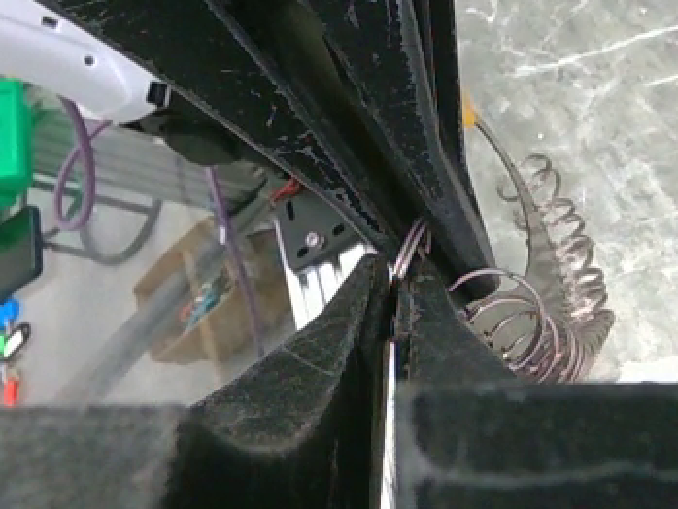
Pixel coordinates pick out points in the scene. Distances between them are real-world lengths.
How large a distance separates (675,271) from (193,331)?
0.383 metres

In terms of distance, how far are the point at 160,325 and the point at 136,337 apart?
3.2 centimetres

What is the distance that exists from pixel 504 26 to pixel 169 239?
343mm

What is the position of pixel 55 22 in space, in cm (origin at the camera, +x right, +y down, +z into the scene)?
(-14.6, -12.1, 40.4)

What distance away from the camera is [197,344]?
2.042ft

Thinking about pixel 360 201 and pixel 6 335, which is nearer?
pixel 360 201

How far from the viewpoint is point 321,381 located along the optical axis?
88 millimetres

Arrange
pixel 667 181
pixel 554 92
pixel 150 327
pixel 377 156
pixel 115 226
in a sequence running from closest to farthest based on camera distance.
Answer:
1. pixel 377 156
2. pixel 667 181
3. pixel 554 92
4. pixel 150 327
5. pixel 115 226

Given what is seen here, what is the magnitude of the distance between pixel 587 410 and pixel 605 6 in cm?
44.6

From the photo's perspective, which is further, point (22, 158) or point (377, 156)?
point (22, 158)

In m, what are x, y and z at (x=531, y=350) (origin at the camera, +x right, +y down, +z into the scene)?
(0.040, 0.020, 0.159)

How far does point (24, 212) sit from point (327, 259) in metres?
0.417

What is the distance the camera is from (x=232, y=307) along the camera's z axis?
0.604m

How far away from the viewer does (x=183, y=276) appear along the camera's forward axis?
649 mm

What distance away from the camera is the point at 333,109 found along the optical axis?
132 mm

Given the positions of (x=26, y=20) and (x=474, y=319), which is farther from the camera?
(x=26, y=20)

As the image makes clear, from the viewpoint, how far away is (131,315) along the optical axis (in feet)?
2.253

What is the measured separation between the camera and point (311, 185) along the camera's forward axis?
0.462ft

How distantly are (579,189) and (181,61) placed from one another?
341 mm

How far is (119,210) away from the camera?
2.389 ft

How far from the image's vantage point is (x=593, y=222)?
0.412m

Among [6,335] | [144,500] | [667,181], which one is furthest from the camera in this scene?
[6,335]

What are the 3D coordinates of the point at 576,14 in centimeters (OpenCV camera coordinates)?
(14.3, -14.5, 43.8)
